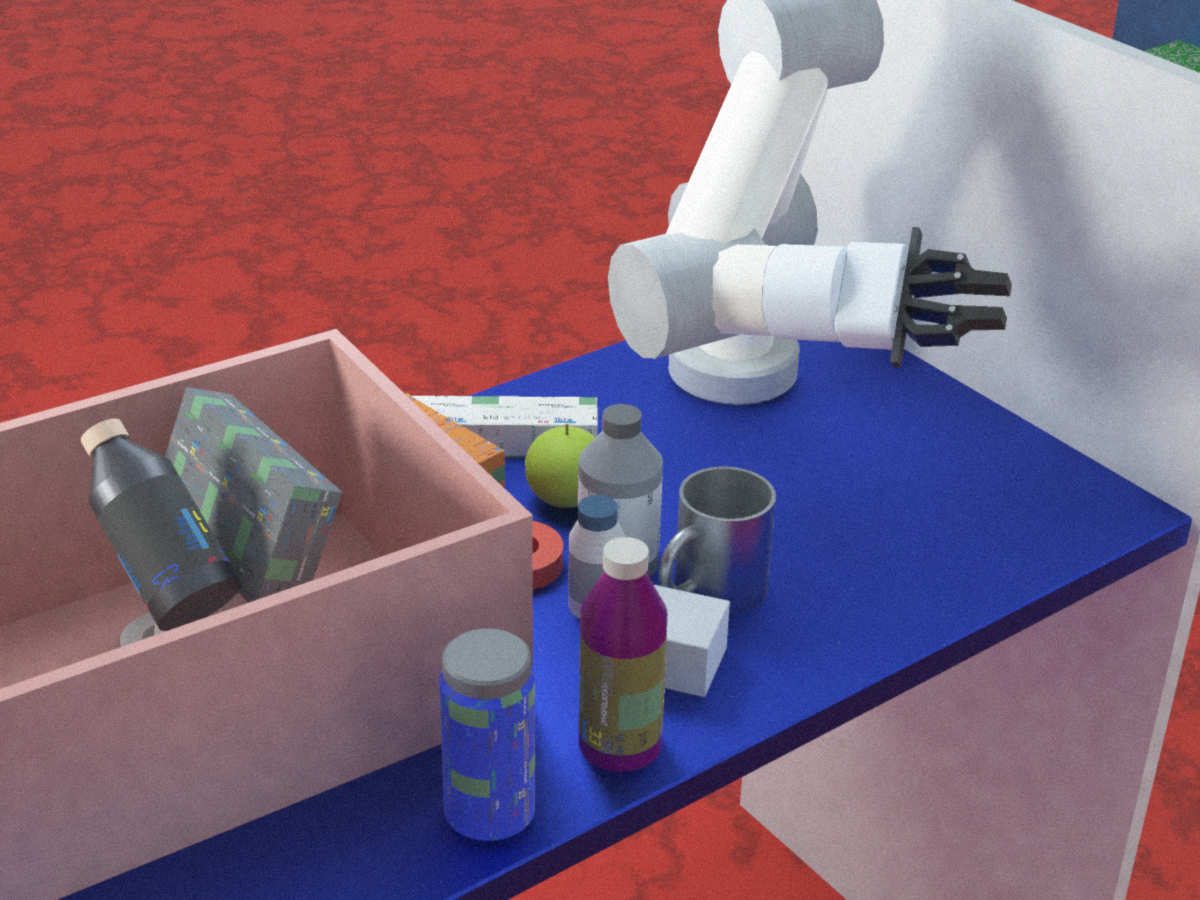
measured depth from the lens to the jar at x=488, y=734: 1.2 metres
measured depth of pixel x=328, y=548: 1.5 metres
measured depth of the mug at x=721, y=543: 1.4 metres
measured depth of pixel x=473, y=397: 1.7 metres
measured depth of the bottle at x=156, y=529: 1.2 metres
